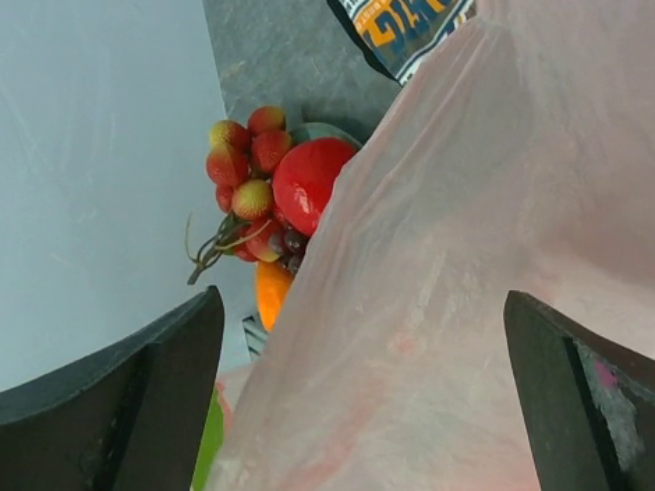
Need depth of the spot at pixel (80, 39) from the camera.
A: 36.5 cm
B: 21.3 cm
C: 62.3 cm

C: 62.3 cm

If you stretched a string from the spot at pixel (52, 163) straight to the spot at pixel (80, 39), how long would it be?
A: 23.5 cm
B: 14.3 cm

B: 14.3 cm

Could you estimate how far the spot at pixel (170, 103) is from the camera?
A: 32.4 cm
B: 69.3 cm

B: 69.3 cm

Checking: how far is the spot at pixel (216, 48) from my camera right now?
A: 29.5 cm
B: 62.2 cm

B: 62.2 cm

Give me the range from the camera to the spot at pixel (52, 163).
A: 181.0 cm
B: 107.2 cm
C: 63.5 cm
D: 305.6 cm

C: 63.5 cm

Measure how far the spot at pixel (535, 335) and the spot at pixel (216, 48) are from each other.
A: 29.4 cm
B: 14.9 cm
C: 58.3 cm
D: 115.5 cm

C: 58.3 cm

